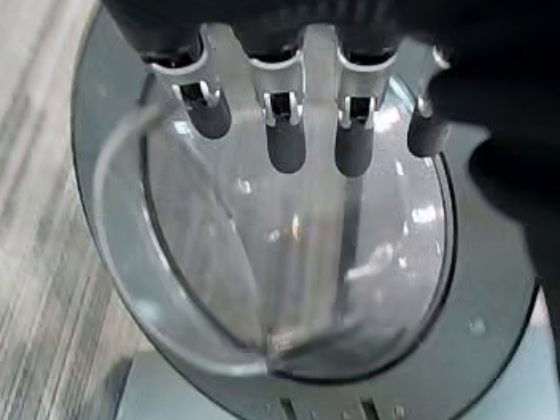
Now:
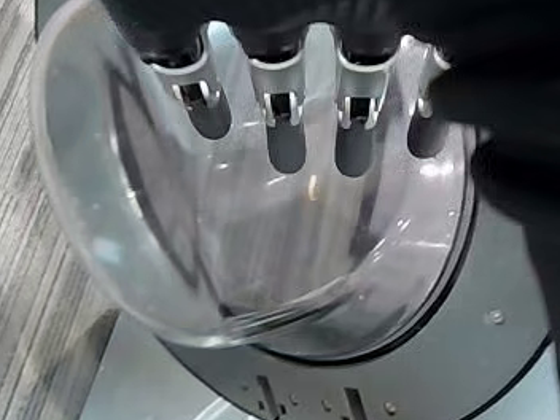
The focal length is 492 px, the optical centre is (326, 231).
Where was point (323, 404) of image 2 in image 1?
[342, 417]
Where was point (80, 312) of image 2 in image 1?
[96, 363]
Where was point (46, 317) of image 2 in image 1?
[66, 371]
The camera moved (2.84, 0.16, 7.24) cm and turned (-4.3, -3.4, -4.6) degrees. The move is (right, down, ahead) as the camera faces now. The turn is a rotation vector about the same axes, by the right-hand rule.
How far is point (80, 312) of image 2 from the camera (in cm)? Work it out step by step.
Same point in image 1: (96, 363)
Lens distortion: small
Without the rotation = (96, 363) rotated by (4.3, 3.4, 4.6) degrees = (126, 304)
Parallax in x = 126 - 80 = 46 px
Pixels from centre = 126 - 326 = -200 px
Depth = (focal length * move right - pixels from centre * move ahead) / parallax = (492 * 2.84 - (-200) * 7.24) / 46 = (1397.28 - (-1448)) / 46 = 2845.28 / 46 = 61.9 cm
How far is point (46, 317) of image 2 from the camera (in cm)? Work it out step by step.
Same point in image 1: (66, 371)
Lens distortion: small
Without the rotation = (66, 371) rotated by (4.3, 3.4, 4.6) degrees = (98, 309)
Parallax in x = 98 - 46 = 52 px
Pixels from centre = 98 - 326 = -228 px
Depth = (focal length * move right - pixels from centre * move ahead) / parallax = (492 * 2.84 - (-228) * 7.24) / 52 = (1397.28 - (-1650.72)) / 52 = 3048 / 52 = 58.6 cm
